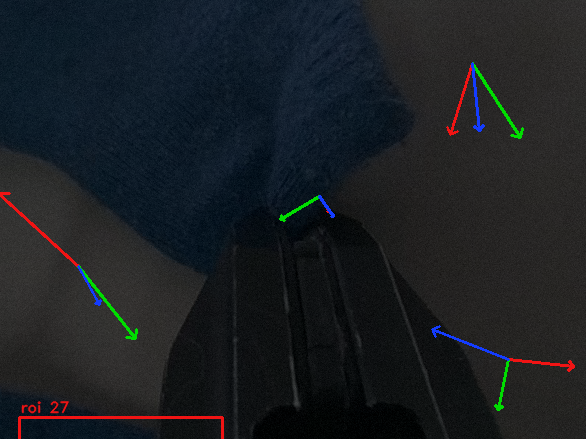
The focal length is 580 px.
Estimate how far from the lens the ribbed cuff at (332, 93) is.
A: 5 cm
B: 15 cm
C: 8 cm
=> C
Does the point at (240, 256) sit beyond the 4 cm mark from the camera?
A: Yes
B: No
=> A
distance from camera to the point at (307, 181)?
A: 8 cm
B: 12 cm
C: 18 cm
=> A
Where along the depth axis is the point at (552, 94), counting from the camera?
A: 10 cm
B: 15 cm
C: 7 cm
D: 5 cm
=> A
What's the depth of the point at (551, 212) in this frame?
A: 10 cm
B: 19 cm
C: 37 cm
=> A
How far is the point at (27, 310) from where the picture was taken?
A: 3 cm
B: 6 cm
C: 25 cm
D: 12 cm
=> D
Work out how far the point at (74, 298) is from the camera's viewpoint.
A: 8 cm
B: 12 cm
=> B
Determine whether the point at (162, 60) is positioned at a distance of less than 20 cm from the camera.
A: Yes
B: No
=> A
